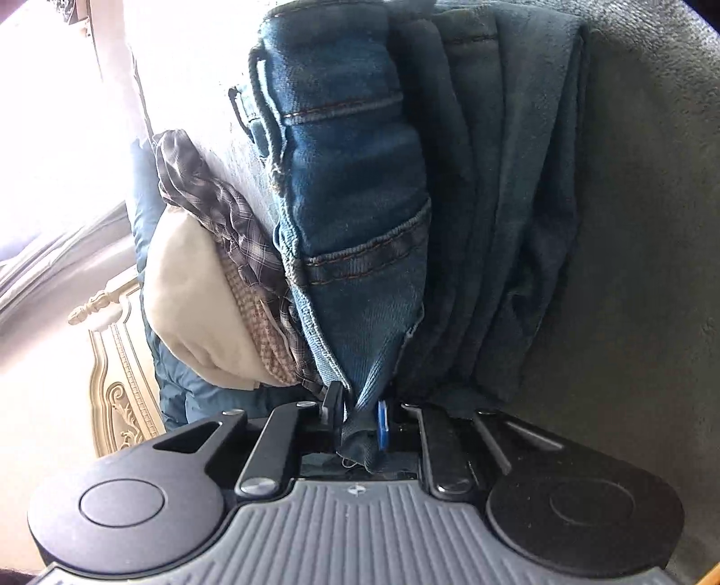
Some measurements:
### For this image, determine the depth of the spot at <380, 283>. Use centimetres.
Approximately 10.2 centimetres.

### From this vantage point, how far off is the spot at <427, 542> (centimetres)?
Approximately 4.4 centimetres.

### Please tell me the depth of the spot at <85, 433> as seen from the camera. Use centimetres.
That's 95.1 centimetres.

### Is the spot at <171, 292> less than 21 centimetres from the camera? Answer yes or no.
no

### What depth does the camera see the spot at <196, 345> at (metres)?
It's 0.542 metres away.

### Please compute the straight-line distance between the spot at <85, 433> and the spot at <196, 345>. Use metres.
About 1.016 metres, straight-line.

